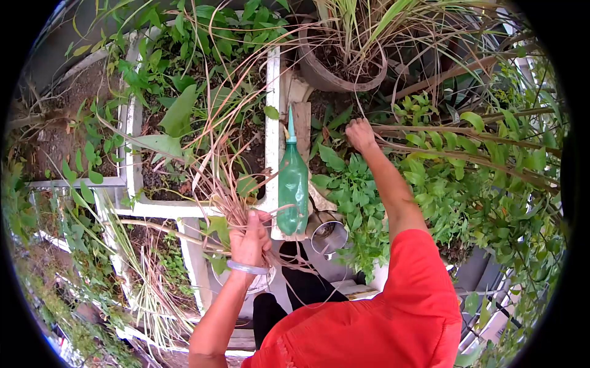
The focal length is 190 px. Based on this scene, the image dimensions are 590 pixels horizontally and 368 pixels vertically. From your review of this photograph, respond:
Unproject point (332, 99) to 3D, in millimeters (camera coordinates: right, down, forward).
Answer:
(168, -308, 662)

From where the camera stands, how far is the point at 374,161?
401 mm

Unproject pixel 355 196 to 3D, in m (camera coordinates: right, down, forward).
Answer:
(0.195, 0.049, 0.521)

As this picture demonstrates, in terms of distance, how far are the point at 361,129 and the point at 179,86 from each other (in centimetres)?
46.1

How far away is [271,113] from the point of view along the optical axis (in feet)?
1.353

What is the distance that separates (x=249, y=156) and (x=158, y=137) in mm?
275

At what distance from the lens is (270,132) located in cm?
42.6

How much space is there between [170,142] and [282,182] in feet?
1.181

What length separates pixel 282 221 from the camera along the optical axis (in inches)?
22.09

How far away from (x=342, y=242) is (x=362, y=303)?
36.9cm

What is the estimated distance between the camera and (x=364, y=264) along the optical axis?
1.696ft

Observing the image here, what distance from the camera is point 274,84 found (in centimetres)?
41.8

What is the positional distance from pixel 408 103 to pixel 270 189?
1.334 feet

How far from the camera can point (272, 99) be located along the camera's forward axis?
0.415m

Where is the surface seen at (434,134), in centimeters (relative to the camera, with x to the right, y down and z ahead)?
(30.7, -9.6, 30.0)

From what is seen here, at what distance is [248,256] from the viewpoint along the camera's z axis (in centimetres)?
25.7

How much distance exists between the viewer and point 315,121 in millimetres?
608
